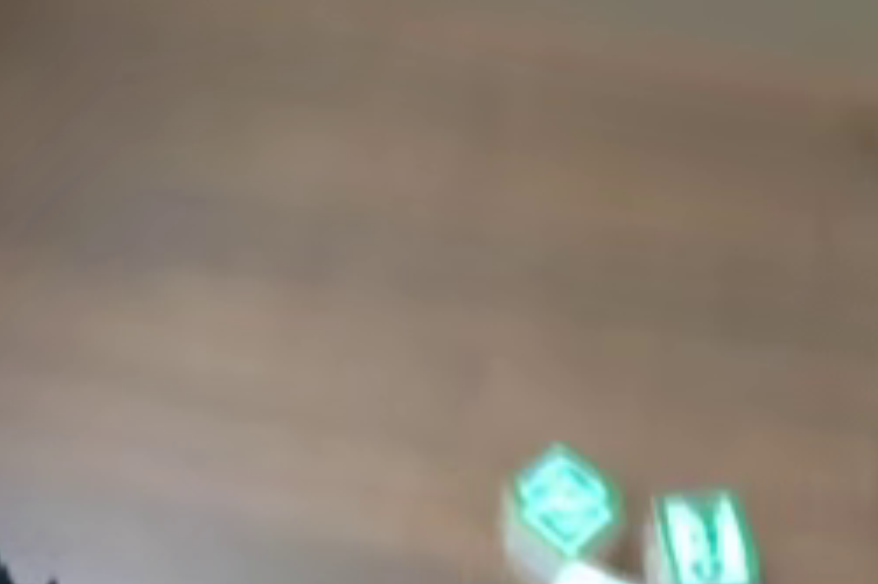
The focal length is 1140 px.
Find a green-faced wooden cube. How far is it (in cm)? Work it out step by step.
Pixel: (557, 501)
Endpoints: (508, 556), (607, 477)
Span in the image = sqrt((607 - 508)^2 + (556 - 477)^2) = 127 px
True span: about 4.3 cm
Distance = focal length * true span / span in the image = 1140 * 4.3 / 127 = 38.6 cm
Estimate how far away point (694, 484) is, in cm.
42.3
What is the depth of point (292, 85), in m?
0.601
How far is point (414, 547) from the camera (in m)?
0.391
